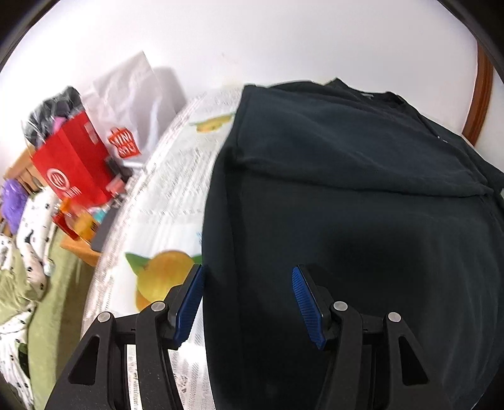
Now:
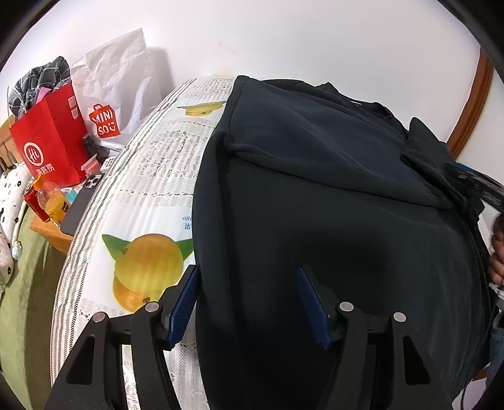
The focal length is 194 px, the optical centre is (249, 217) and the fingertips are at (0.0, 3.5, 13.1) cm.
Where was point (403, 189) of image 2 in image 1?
[419, 184]
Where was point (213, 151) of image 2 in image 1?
[221, 167]
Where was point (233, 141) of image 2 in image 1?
[241, 154]
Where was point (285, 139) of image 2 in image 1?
[292, 147]
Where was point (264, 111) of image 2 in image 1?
[270, 120]
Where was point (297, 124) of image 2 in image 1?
[303, 129]
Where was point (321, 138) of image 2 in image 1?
[329, 141]
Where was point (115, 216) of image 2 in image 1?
[136, 235]
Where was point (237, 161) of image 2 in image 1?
[246, 173]
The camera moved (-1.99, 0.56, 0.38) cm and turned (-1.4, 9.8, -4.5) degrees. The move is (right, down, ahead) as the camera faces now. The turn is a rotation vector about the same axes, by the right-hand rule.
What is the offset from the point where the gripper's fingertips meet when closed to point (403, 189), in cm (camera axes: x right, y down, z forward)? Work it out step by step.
In image 1: (419, 184)
Lens distortion: too large to triangulate
Depth by eye ≈ 18.1 cm
Right of the camera ≈ 19.0 cm
Down from the camera ≈ -3.5 cm
Offset = (right, down, depth) - fingertips = (19.0, -3.5, 18.1) - (0.0, 3.5, 13.1) = (19.0, -7.0, 5.0) cm
Between the fingers? no
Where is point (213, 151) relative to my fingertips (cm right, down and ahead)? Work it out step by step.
In image 1: (221, 167)
Lens distortion: small
Corrected for the turn = (221, 167) rotated by (1.4, -9.8, 4.5) degrees = (190, 156)
Disparity in x = 190 - 213 = -23 px
Pixels from centre = 190 - 249 = -59 px
Depth = (focal length × move right - pixels from centre × move ahead) / disparity = (194 × (-1.99) - (-59) × 0.38) / (-23) = (-386.06 - (-22.42)) / (-23) = -363.64 / (-23) = 15.8 cm
Right of the camera ≈ -3.0 cm
Down from the camera ≈ -5.6 cm
Offset = (right, down, depth) - fingertips = (-3.0, -5.6, 15.8) - (0.0, 3.5, 13.1) = (-3.0, -9.1, 2.7) cm
Between the fingers? no
